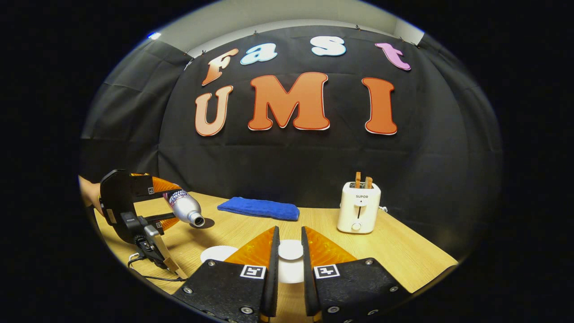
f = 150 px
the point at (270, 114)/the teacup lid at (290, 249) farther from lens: The point at (270, 114)
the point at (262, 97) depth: 61.9 cm
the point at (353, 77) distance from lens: 47.9 cm
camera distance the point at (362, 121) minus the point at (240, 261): 43.0 cm
